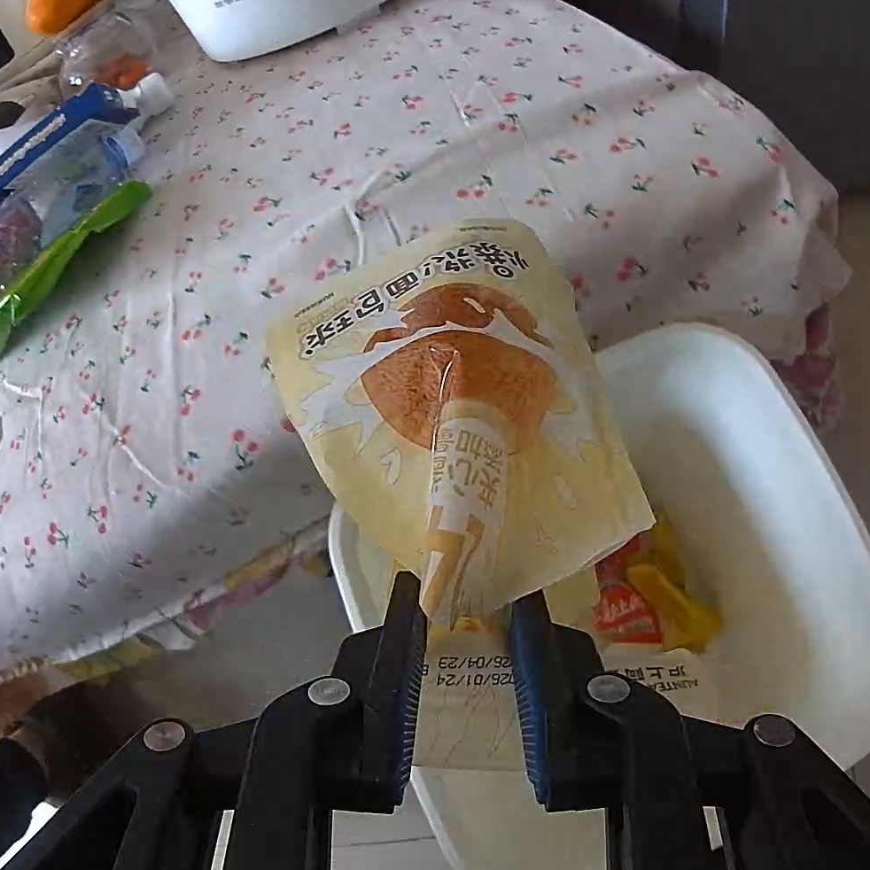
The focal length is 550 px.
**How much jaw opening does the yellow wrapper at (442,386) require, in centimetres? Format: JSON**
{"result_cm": 7.1}

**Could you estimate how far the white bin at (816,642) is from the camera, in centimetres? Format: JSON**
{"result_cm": 24.6}

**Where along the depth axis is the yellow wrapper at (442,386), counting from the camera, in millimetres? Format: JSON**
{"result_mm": 120}

